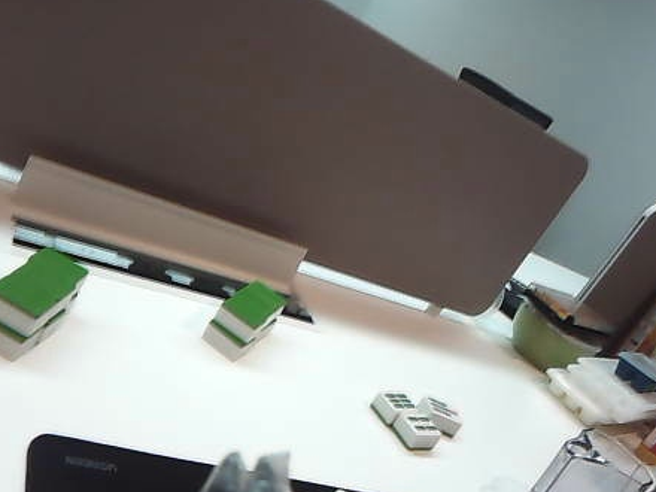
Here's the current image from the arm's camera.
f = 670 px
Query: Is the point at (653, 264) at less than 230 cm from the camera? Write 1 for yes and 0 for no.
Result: 1
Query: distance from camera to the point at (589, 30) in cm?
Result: 315.1 cm
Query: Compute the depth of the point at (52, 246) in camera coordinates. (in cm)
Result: 70.1 cm
